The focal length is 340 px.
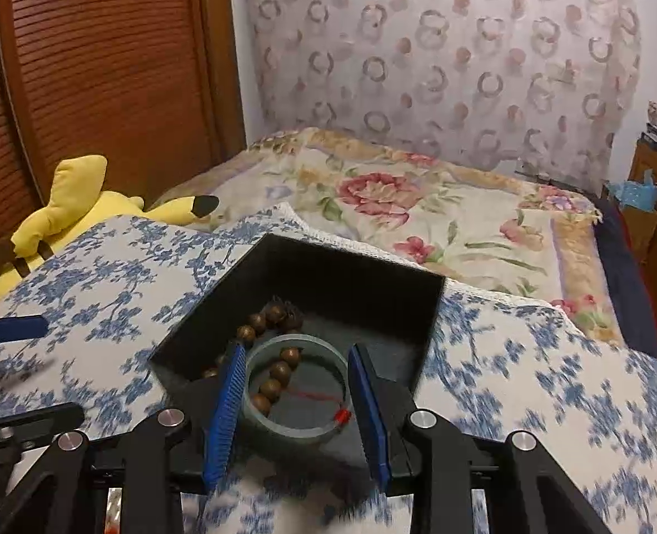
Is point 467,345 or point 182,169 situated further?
point 182,169

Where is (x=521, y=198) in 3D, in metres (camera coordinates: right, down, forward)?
(0.660, -0.231, 1.016)

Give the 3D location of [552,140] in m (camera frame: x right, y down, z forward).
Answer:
(1.262, -0.694, 1.511)

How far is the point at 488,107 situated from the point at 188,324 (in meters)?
1.928

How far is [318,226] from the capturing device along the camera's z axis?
868 millimetres

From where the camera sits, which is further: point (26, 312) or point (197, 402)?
point (26, 312)

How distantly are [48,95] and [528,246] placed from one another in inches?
51.12

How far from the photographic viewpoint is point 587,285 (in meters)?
0.678

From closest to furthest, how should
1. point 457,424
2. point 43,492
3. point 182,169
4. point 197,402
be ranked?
1. point 43,492
2. point 197,402
3. point 457,424
4. point 182,169

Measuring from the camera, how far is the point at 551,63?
1279mm

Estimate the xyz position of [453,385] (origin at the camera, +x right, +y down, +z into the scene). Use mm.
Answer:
(84, 78, 207)

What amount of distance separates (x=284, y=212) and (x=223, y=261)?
1.803ft

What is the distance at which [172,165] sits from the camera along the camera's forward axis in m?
1.057

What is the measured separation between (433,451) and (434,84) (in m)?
1.963

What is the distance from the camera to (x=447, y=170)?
3.790 feet

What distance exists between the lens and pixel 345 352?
0.756ft

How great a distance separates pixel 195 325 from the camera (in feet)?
0.615

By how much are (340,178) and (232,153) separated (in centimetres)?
54.3

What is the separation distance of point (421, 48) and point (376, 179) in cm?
105.2

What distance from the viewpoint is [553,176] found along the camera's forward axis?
63.70 inches

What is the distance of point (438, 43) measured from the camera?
148.3 cm

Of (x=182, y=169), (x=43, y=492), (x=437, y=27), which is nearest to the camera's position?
(x=43, y=492)

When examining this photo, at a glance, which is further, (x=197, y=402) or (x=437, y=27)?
(x=437, y=27)
